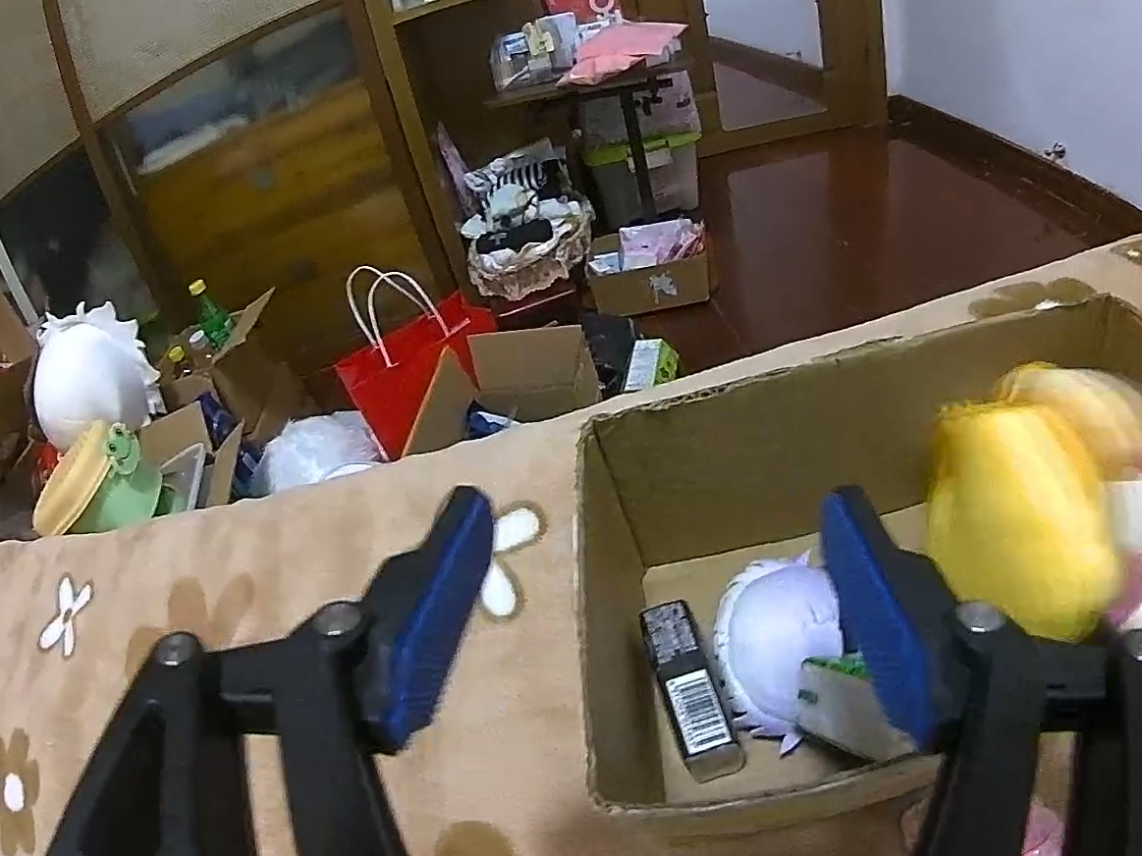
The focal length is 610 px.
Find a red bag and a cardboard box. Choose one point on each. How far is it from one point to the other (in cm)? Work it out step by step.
Red bag: at (385, 379), depth ≈ 74.0 cm
Cardboard box: at (532, 375), depth ≈ 79.1 cm
Difference across the image ≈ 19.3 cm
Depth difference = 79.1 - 74.0 = 5.1 cm
Distance = √(difference across the image² + depth difference²) = √(19.3² + 5.1²) = 20.0 cm
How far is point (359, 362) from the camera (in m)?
0.772
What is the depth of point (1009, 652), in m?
0.062
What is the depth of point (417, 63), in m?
1.089
